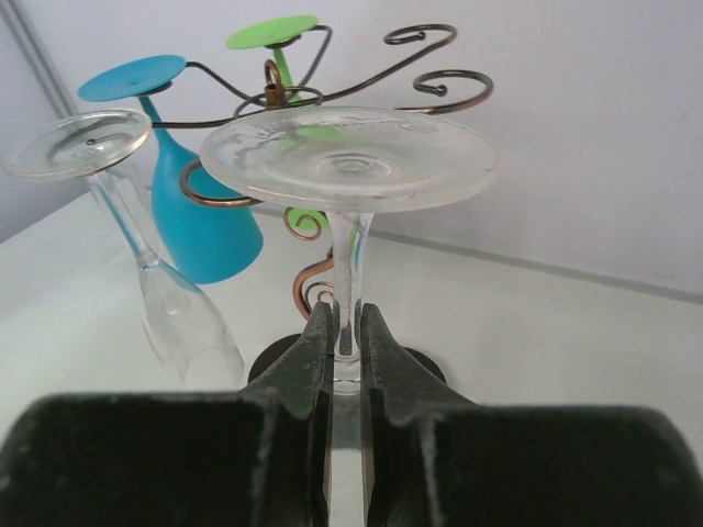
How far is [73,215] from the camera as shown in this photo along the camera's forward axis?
83.5cm

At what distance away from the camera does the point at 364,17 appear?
51.9cm

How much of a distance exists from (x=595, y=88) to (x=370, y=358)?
49.5 cm

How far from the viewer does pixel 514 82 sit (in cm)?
49.3

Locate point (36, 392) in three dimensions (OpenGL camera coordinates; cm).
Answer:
(-38.1, -15.5, -50.9)

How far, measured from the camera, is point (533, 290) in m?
0.569

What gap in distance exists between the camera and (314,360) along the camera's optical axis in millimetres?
94

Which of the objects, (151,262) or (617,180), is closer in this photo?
(151,262)

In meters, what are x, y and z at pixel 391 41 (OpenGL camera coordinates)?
(0.044, 0.266, -0.510)

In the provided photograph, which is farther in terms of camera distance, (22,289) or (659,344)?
(22,289)

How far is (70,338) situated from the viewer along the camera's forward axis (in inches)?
22.61

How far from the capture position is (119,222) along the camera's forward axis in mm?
241

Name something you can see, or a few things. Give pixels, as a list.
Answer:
- clear wine glass (349, 165)

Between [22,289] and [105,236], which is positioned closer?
[22,289]

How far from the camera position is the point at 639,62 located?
1.411 feet

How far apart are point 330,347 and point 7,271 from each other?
0.829m

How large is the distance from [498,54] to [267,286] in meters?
0.420

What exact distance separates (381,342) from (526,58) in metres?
0.478
